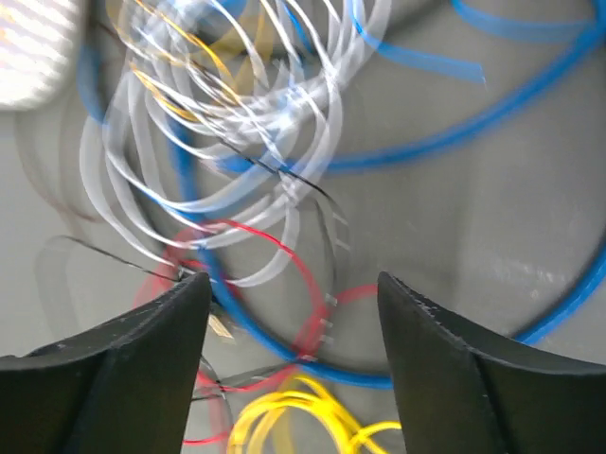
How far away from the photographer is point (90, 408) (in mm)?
63

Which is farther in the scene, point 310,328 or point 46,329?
point 46,329

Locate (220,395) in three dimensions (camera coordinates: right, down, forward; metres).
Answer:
(-0.049, 0.098, 0.218)

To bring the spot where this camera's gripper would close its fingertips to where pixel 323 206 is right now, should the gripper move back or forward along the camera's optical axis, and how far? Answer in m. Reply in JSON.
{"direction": "forward", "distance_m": 0.045}

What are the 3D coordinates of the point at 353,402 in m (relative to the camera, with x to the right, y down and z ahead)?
(0.026, 0.088, 0.188)

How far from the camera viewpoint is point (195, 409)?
22.4cm

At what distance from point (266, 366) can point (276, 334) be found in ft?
0.07

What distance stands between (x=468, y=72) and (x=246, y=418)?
0.702 feet

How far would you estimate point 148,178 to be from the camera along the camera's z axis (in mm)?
233

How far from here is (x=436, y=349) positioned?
0.09 metres

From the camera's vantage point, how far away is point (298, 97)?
187mm

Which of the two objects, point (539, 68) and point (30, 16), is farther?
point (30, 16)

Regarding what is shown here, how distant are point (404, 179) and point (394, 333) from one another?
82mm

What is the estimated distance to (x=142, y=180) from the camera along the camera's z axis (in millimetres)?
234

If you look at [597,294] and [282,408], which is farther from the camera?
[282,408]

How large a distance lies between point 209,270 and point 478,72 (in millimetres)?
171

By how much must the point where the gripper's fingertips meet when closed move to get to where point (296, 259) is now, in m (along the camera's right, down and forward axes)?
(0.000, -0.004, 0.050)

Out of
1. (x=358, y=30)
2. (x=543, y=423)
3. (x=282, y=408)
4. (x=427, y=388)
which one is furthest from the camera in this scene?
(x=282, y=408)

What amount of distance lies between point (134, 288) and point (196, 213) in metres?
0.07

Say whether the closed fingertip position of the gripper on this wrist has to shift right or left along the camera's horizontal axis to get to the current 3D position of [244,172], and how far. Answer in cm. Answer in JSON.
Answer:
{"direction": "left", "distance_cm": 2.9}

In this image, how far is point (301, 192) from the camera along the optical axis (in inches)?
7.77

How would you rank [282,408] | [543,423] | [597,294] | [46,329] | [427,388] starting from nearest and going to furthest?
[543,423] → [427,388] → [597,294] → [282,408] → [46,329]

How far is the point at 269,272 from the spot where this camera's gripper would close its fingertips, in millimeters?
58

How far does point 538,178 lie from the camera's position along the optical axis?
0.16 m

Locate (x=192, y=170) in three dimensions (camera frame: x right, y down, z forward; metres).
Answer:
(-0.065, -0.035, 0.219)

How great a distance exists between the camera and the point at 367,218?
0.609 ft

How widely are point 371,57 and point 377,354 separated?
0.15 m
